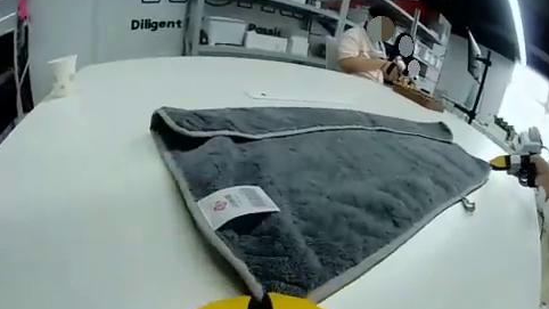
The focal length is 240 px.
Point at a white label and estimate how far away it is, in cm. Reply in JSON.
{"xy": [238, 204], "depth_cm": 15.6}
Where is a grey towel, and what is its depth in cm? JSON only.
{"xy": [327, 189], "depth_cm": 21.0}
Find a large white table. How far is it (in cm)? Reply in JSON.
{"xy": [59, 212], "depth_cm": 14.8}
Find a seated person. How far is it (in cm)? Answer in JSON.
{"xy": [365, 43], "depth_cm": 126.1}
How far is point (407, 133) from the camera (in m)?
0.426
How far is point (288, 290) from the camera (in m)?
0.124
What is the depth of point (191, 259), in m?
0.144
